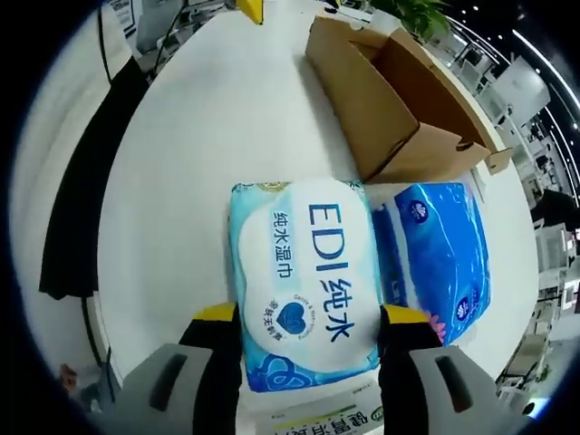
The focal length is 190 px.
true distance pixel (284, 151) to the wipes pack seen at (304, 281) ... 14 cm
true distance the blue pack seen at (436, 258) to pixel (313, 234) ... 9 cm
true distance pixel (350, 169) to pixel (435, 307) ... 15 cm
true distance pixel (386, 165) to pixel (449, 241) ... 8 cm
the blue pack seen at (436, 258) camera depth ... 11 cm
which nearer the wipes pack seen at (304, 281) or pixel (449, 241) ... The wipes pack seen at (304, 281)
